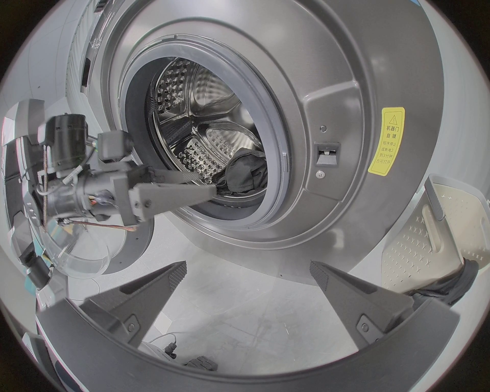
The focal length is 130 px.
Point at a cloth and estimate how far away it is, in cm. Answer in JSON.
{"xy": [245, 173], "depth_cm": 30.6}
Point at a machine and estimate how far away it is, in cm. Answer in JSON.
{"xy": [308, 145], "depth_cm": 10.0}
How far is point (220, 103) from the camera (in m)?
0.38
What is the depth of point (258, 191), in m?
0.29
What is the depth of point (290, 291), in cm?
38.7
